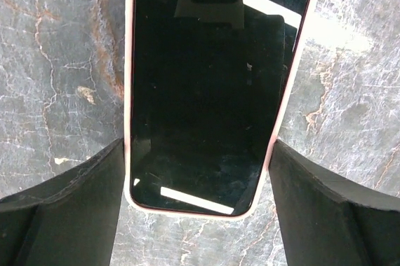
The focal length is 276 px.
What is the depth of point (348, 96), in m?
0.138
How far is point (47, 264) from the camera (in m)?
0.070
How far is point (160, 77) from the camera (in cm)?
12.0
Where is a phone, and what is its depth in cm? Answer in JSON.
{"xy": [217, 72], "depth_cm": 11.9}
